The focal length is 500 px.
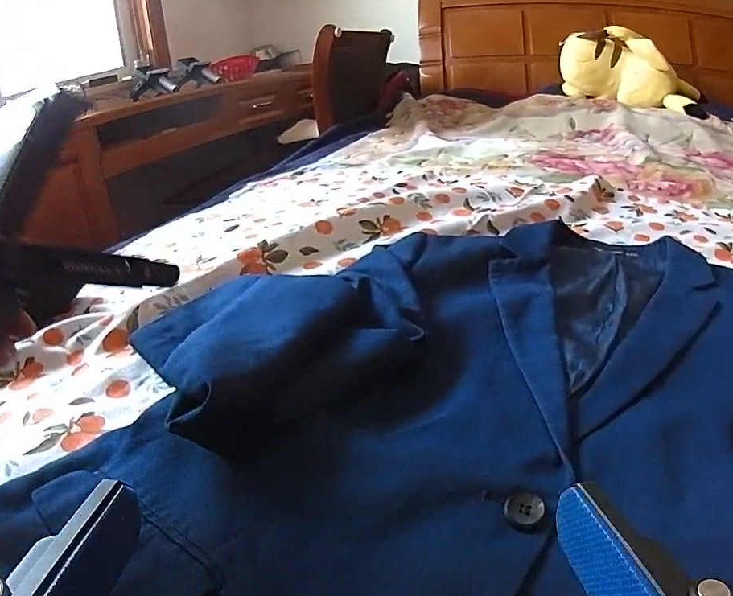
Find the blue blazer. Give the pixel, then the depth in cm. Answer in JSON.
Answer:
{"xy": [432, 406], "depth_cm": 27.1}

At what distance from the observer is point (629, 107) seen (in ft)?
4.063

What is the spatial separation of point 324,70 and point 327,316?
42.92 inches

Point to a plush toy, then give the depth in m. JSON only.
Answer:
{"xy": [624, 68], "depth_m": 1.268}

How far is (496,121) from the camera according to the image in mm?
1334

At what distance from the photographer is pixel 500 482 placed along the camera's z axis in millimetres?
212

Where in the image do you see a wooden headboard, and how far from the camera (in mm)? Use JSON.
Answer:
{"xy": [600, 4], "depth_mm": 1400}

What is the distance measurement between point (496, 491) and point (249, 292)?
9.09 inches

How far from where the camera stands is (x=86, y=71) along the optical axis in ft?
4.944

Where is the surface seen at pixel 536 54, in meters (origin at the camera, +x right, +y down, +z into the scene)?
(0.607, -0.886, 1.558)

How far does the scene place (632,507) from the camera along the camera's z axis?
187mm

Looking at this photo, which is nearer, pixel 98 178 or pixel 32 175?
pixel 32 175

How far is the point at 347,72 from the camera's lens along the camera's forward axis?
4.334 ft

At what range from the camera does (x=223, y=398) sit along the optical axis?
246mm

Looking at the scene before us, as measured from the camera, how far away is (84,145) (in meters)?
1.074

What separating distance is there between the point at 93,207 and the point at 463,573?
125.3 centimetres

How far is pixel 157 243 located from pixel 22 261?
1.640 ft

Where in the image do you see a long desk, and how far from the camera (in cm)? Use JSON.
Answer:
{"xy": [191, 117], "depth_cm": 144.3}

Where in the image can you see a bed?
(513, 182)

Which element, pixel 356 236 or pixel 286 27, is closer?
pixel 356 236

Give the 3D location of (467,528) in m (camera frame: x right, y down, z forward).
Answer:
(0.043, 0.096, 0.188)

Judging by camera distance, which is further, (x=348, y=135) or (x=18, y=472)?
(x=348, y=135)
